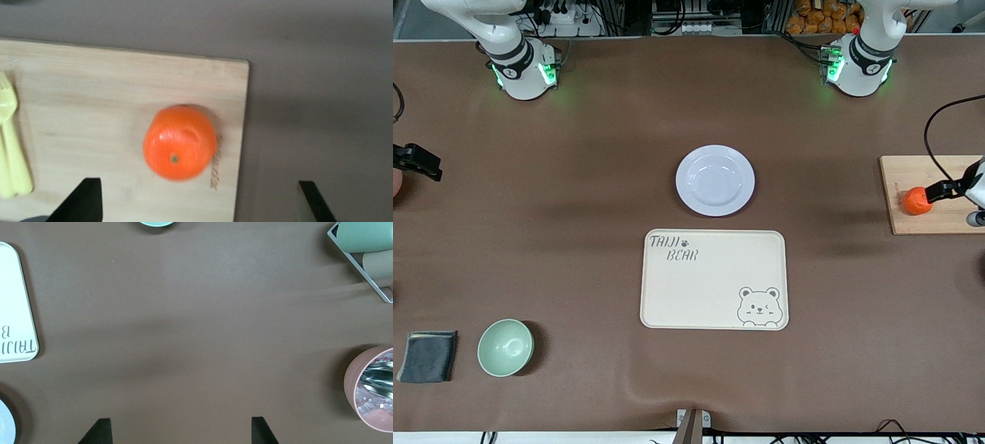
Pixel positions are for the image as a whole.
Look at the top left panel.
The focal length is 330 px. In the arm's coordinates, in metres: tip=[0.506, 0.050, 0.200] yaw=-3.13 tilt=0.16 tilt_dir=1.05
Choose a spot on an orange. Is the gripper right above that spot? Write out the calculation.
Orange: pixel (179, 141)
Where the gripper would land: (225, 89)
Error right in the image: about -0.040 m
Error up in the image: about -0.035 m
Image right, in the arm's axes = (cos(yaw), sin(yaw)) = (cos(-3.13), sin(-3.13)) = (-1.000, -0.012)
Image up, in the arm's axes = (-sin(yaw), cos(yaw)) = (0.012, -1.000)
Move = error right * image right + error up * image up = -0.040 * (-1.000, -0.012) + (-0.035) * (0.012, -1.000) = (0.040, 0.035) m
New position = tip + move = (0.506, 0.050) + (0.040, 0.035) = (0.546, 0.085) m
Distance to move = sqrt(0.040^2 + 0.035^2) = 0.053 m
Lined up (within 0.02 m)? 0.053 >= 0.02, so no
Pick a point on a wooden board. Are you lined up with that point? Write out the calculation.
Wooden board: pixel (89, 120)
Where the gripper would land: (225, 89)
Error right in the image: about -0.155 m
Error up in the image: about -0.036 m
Image right, in the arm's axes = (cos(yaw), sin(yaw)) = (cos(-3.13), sin(-3.13)) = (-1.000, -0.012)
Image up, in the arm's axes = (-sin(yaw), cos(yaw)) = (0.012, -1.000)
Move = error right * image right + error up * image up = -0.155 * (-1.000, -0.012) + (-0.036) * (0.012, -1.000) = (0.155, 0.038) m
New position = tip + move = (0.506, 0.050) + (0.155, 0.038) = (0.661, 0.088) m
Distance to move = sqrt(0.155^2 + 0.038^2) = 0.160 m
Lined up (within 0.02 m)? 0.160 >= 0.02, so no
